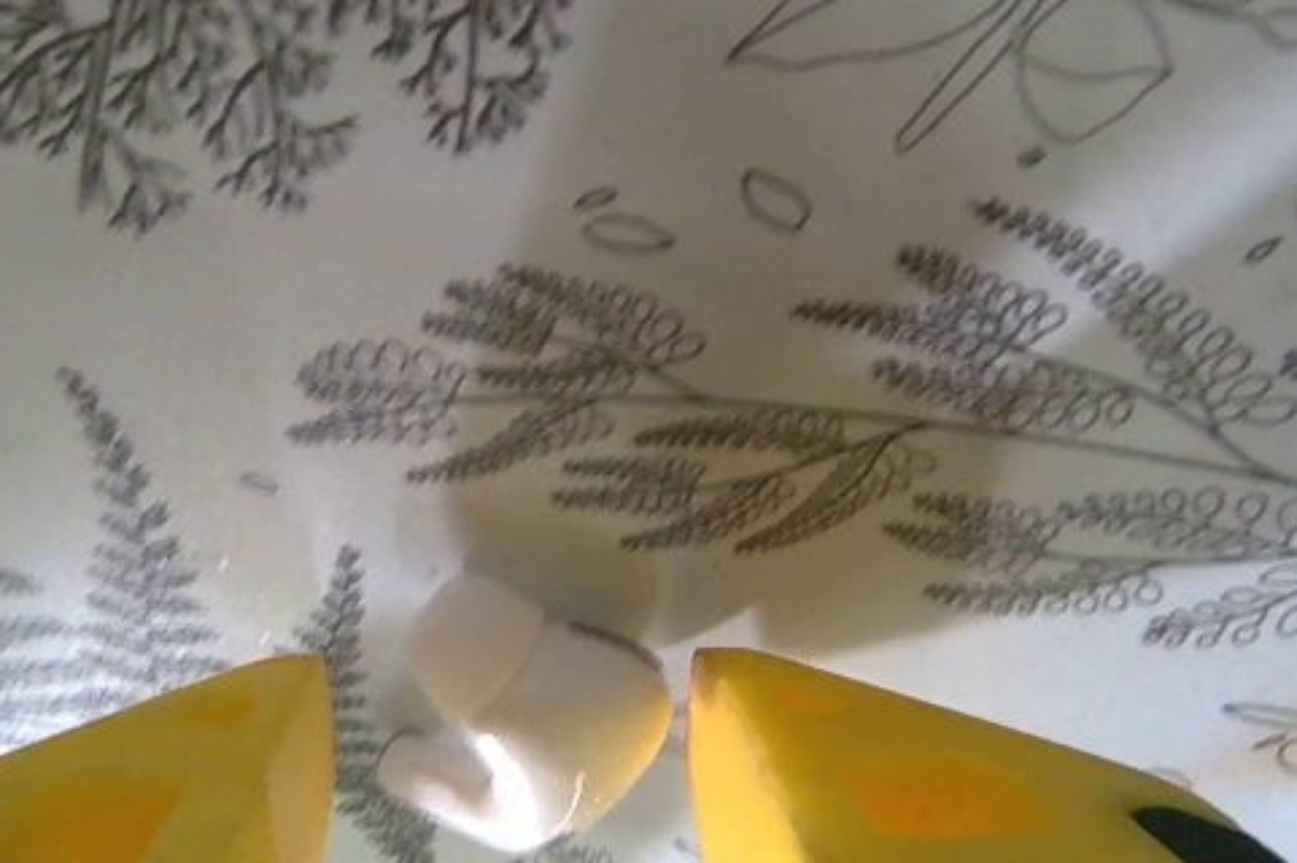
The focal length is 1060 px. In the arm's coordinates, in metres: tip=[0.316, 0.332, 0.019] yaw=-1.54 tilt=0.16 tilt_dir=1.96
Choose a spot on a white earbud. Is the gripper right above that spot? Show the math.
White earbud: at (537, 721)
Going straight down, the gripper lands at: (511, 702)
Error right in the image ≈ 0.002 m
Error up in the image ≈ 0.003 m
Image right, in the arm's axes = (cos(yaw), sin(yaw)) = (cos(-1.54), sin(-1.54)) = (0.031, -1.000)
Image up, in the arm's axes = (-sin(yaw), cos(yaw)) = (1.000, 0.031)
Move = error right × image right + error up × image up = 0.002 × (0.031, -1.000) + 0.003 × (1.000, 0.031) = (0.003, -0.002) m
Target = tip + move = (0.316, 0.332) + (0.003, -0.002) = (0.319, 0.330) m
Length of the move = √(0.003² + (-0.002)²) = 0.004 m
Lined up (within 0.02 m)? 0.004 < 0.02, so yes
